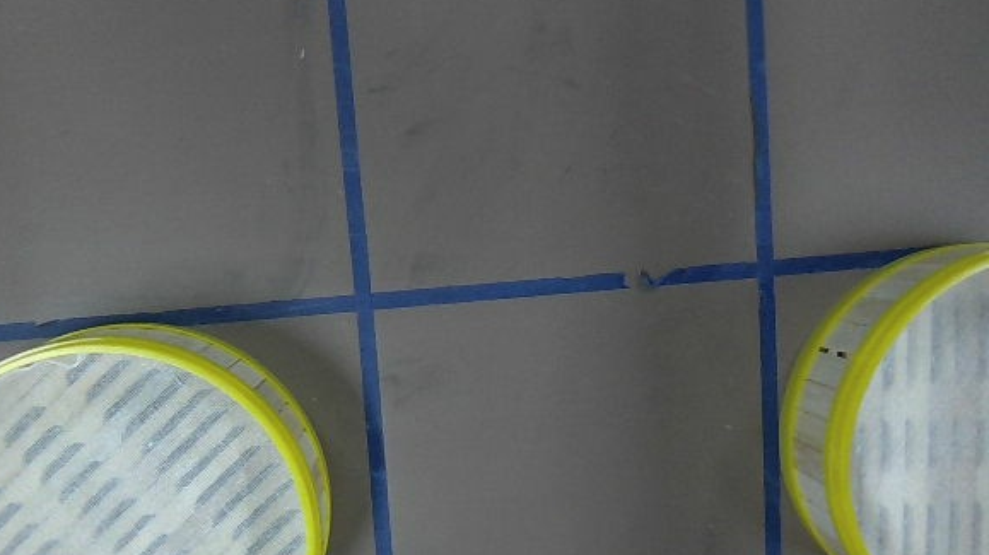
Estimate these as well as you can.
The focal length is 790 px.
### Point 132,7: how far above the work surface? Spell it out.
zero inches

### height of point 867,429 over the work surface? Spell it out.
one inch

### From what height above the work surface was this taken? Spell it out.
eighteen inches

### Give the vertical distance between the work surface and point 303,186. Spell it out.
zero inches

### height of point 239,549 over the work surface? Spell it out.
one inch

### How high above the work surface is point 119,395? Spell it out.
one inch

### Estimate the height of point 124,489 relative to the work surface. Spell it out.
one inch

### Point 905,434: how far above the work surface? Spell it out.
one inch

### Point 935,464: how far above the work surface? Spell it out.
one inch

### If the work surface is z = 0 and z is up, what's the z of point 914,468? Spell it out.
one inch

